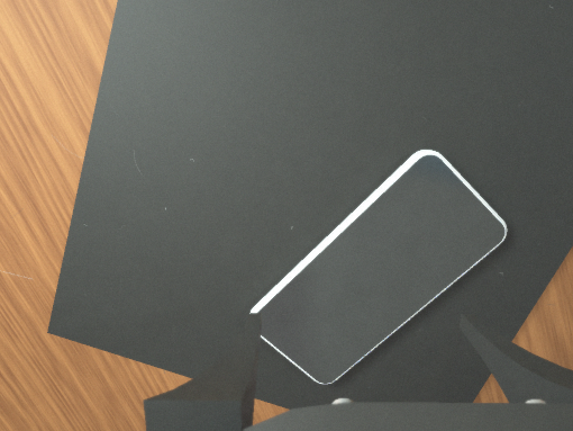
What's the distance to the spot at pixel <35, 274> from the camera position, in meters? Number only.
0.240

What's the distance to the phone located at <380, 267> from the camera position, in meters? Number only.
0.222

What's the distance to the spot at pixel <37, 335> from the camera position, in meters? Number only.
0.253

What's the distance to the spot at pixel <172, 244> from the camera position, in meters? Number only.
0.229

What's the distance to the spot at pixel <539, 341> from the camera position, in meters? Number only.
0.247

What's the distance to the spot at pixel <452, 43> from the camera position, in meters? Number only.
0.194

